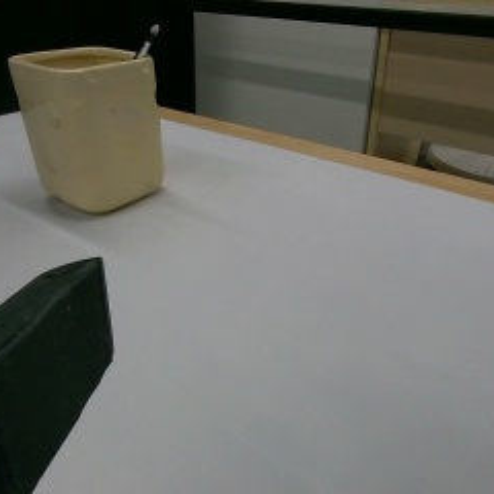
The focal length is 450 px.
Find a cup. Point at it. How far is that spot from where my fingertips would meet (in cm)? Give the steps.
Where the fingertips would meet: at (310, 272), depth: about 11.2 cm
Cup: at (83, 87), depth: about 29.5 cm
Forward = object depth - fingertip depth = 29.5 - 11.2 = 18.3 cm
Right of the fingertips: about -13.6 cm
Down from the fingertips: about -11.2 cm
Total distance = sqrt(forward^2 + right^2 + down^2) = sqrt(18.3^2 + (-13.6)^2 + (-11.2)^2) = 25.4 cm
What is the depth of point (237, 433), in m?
0.188
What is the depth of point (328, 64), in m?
1.486
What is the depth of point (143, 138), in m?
0.347
